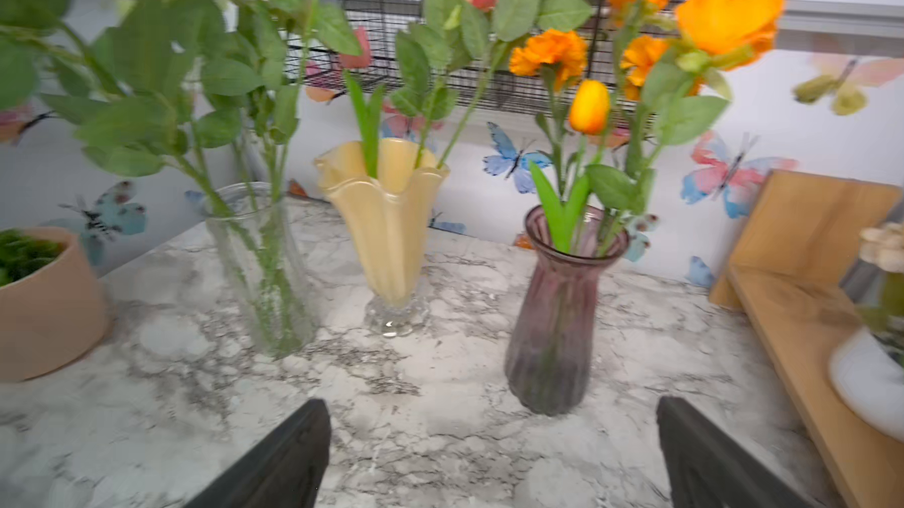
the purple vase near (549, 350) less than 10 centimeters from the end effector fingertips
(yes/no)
No
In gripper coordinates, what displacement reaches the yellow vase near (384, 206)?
Left 10.6 centimeters, down 4.7 centimeters and forward 25.5 centimeters
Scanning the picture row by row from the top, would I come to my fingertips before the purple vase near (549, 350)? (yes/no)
No
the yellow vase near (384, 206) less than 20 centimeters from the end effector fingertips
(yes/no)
No
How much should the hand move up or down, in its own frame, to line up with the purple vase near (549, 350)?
Down 17.5 centimeters
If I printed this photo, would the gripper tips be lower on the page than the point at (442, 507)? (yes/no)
No
